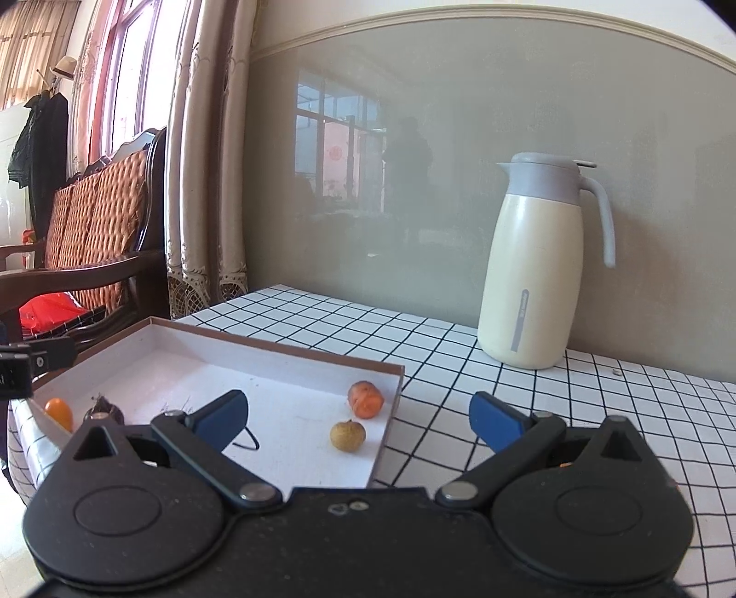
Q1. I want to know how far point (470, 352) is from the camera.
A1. 17.9 inches.

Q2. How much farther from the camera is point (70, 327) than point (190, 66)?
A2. 4.5 inches.

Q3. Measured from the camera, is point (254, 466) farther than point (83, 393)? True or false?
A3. False.

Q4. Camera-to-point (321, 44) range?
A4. 21.6 inches.

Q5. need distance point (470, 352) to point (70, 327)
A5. 36.4 inches.

